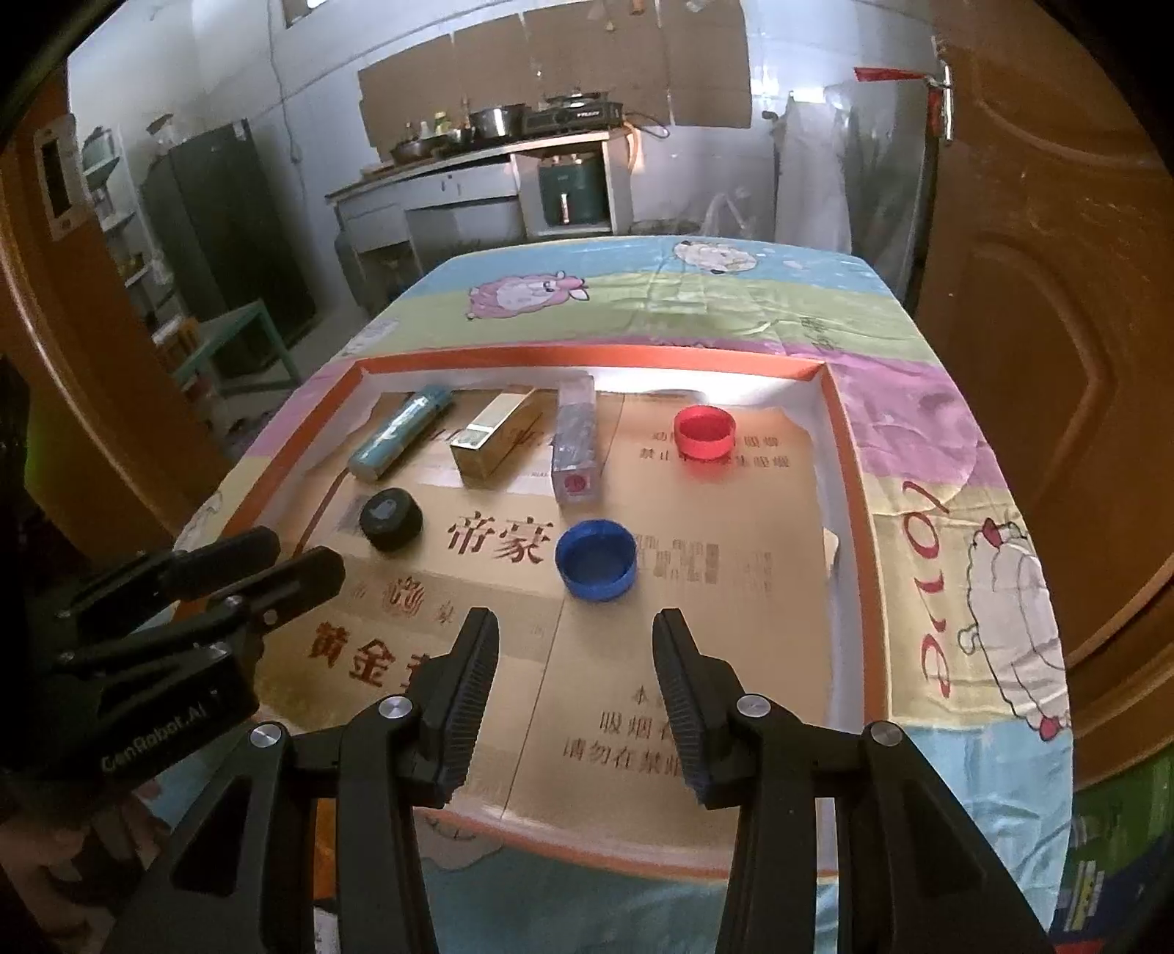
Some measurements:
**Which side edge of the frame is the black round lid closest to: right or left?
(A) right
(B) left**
(B) left

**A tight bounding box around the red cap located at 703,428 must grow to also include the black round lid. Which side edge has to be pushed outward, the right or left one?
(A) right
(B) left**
(B) left

